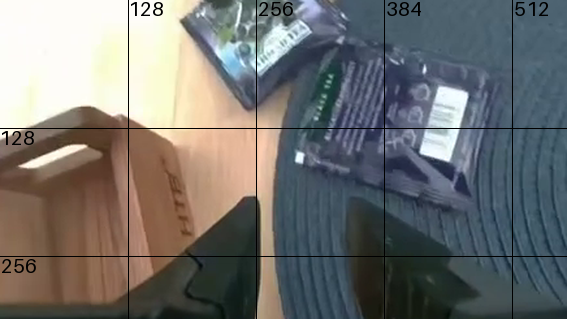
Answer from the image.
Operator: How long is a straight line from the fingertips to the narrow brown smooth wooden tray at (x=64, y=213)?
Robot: About 15.1 cm.
